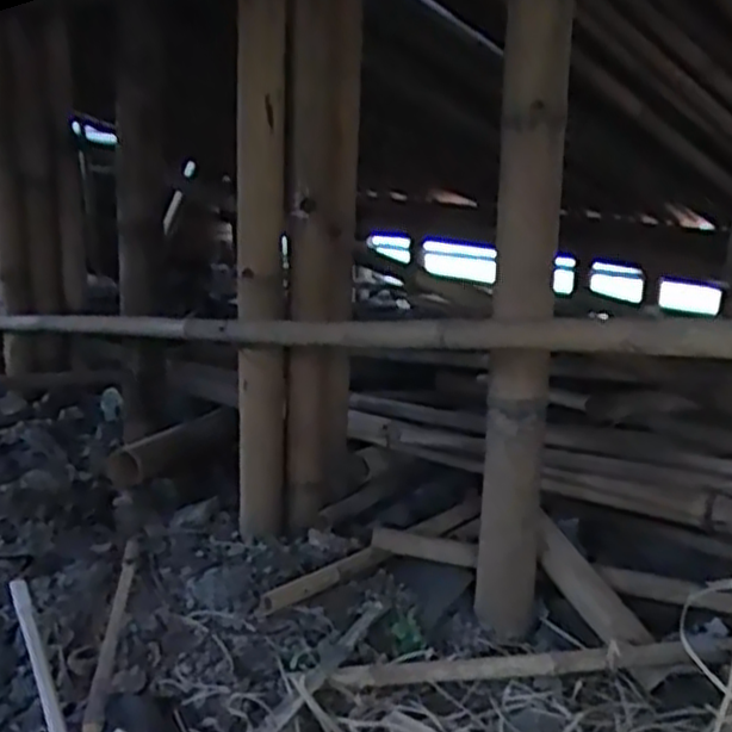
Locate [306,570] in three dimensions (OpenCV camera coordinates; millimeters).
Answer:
(-103, 358, 1506)

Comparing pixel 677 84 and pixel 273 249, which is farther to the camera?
pixel 677 84

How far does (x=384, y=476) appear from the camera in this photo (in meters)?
1.822

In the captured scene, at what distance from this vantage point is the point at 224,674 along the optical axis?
4.223 feet

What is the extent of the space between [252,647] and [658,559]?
2.906ft

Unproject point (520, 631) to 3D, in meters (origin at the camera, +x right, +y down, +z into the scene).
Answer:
(0.256, 0.441, 1.421)

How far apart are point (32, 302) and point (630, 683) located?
205.1 cm

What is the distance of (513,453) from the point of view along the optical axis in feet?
4.463

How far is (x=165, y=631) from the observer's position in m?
1.349

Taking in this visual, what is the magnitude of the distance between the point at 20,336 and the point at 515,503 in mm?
1649

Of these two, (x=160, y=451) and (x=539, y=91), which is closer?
(x=539, y=91)

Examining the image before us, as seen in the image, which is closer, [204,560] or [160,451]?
[204,560]

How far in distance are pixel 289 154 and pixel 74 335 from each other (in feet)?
3.281

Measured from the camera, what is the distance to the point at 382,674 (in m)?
1.285

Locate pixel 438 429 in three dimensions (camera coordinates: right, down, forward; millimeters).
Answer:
(158, 140, 1882)

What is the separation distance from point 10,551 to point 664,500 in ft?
3.930

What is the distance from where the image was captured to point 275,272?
166.7cm

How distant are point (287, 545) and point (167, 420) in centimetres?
82.7

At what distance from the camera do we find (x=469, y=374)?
2399mm

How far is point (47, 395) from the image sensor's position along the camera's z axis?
2501 millimetres

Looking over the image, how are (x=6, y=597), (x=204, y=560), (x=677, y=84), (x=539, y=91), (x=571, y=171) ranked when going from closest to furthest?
1. (x=539, y=91)
2. (x=6, y=597)
3. (x=204, y=560)
4. (x=677, y=84)
5. (x=571, y=171)

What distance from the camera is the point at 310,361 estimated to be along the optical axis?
5.266 ft

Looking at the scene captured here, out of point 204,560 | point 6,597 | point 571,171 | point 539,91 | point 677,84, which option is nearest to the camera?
point 539,91
